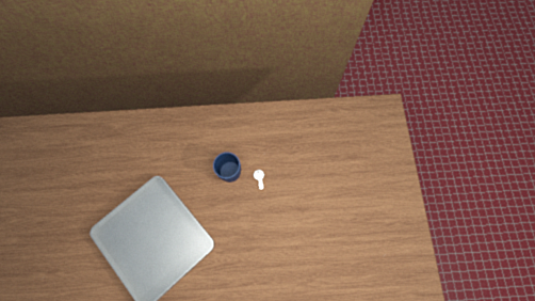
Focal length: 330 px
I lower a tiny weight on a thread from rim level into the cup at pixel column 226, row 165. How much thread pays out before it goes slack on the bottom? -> 6 cm.
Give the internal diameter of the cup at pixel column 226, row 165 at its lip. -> 5 cm.
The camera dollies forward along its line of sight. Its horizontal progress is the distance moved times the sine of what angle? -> 16°.
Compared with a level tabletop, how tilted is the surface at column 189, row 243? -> 0°.
